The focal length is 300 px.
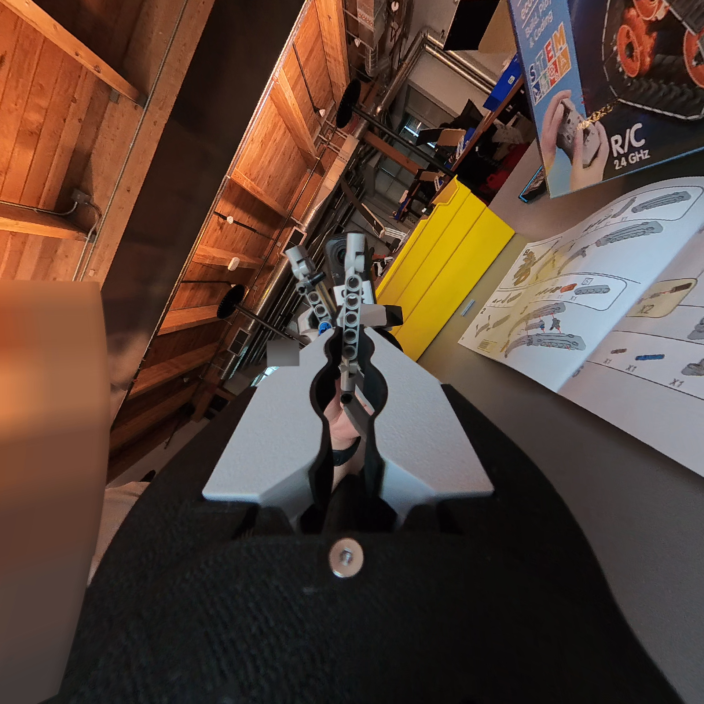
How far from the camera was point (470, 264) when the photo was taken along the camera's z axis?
0.383 m

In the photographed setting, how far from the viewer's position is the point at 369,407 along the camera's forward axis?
171mm

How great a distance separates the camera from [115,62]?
2360mm

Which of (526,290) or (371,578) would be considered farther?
(526,290)

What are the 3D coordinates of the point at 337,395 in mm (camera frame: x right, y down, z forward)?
(-12, 35, 238)

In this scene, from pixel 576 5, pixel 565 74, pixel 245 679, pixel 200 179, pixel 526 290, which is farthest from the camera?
pixel 200 179

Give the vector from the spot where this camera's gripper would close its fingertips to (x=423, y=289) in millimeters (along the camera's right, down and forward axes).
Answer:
(98, -71, 243)

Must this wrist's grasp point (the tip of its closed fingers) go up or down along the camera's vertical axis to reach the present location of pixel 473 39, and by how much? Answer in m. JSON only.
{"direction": "up", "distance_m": 1.907}

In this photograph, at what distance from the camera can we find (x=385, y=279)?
0.578 meters

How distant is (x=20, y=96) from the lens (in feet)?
6.540

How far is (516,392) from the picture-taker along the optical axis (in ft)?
0.637

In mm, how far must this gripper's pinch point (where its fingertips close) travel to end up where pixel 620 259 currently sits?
150

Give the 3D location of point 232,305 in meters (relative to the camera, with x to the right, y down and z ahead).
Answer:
(-1.224, -0.474, 3.021)

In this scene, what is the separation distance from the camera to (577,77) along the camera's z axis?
0.557 feet

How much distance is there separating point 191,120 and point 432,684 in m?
3.441

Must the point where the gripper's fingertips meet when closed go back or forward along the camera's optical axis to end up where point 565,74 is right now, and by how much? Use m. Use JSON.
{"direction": "forward", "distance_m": 0.024}

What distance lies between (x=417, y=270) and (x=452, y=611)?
0.380 metres

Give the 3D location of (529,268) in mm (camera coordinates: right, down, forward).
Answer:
(166, -77, 275)

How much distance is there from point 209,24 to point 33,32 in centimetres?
114.4

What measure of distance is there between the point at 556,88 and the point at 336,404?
26.3 centimetres

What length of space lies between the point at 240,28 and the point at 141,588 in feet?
11.586

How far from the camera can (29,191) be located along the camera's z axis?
2.336 metres

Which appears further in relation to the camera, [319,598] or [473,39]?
[473,39]

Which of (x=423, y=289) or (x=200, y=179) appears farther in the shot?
(x=200, y=179)

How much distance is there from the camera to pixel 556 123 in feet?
0.658

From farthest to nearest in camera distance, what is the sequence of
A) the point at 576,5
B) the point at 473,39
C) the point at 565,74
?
the point at 473,39 > the point at 565,74 > the point at 576,5

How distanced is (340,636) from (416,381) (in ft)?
0.219
